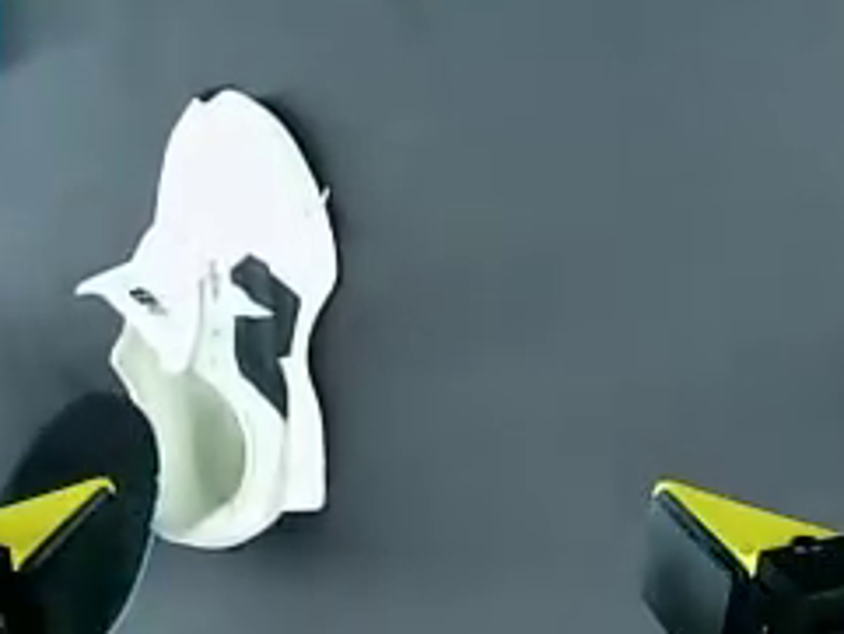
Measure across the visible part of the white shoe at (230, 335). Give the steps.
Actual size: about 24.8 cm
Edge pixels: (168, 146), (287, 508)
Size in the image = sqrt((287 - 168)^2 + (508 - 146)^2) = 381 px
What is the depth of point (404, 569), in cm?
45.1
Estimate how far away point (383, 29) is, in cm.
48.4
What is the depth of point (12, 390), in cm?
56.9
